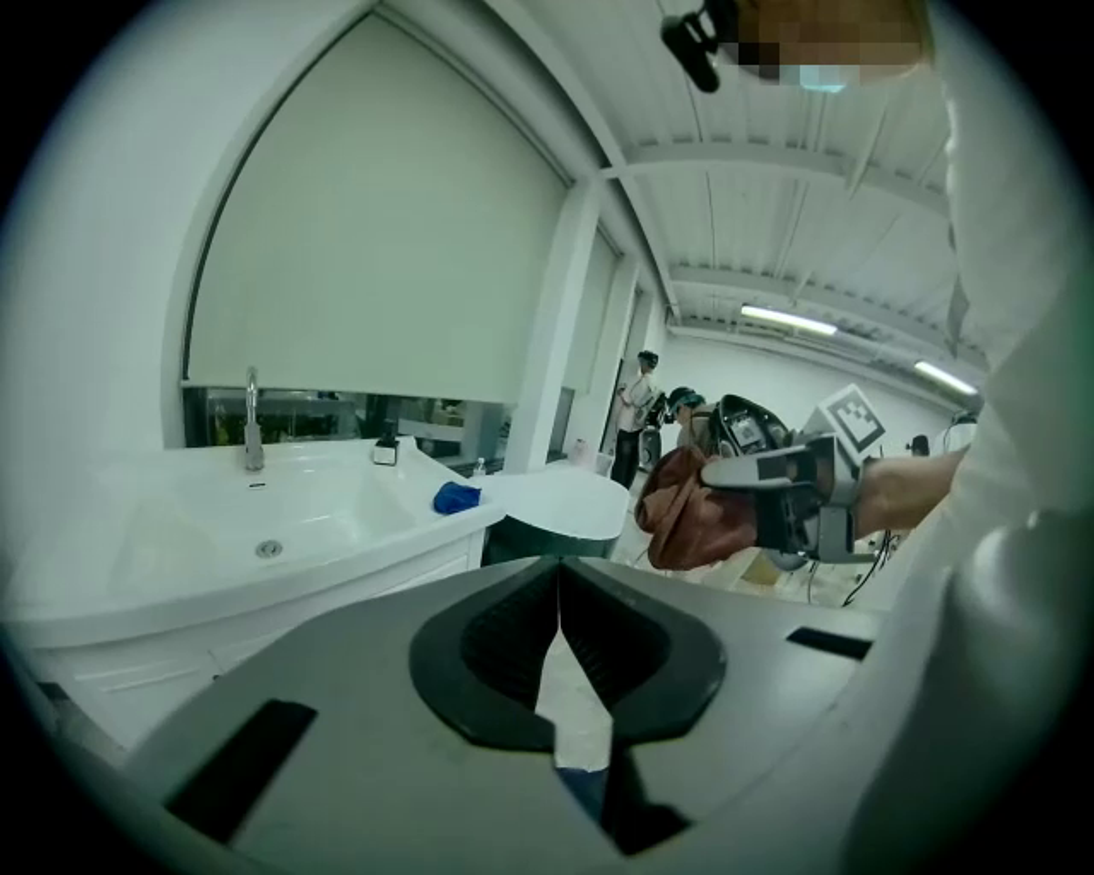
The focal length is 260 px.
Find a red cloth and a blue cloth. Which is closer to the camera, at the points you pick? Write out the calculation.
Red cloth: at (696, 523), depth ≈ 20.9 cm
Blue cloth: at (453, 496), depth ≈ 56.4 cm
Comparison: 20.9 < 56.4
Closer to the camera: red cloth
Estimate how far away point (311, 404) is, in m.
0.866
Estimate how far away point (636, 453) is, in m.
2.766
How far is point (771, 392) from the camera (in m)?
3.386
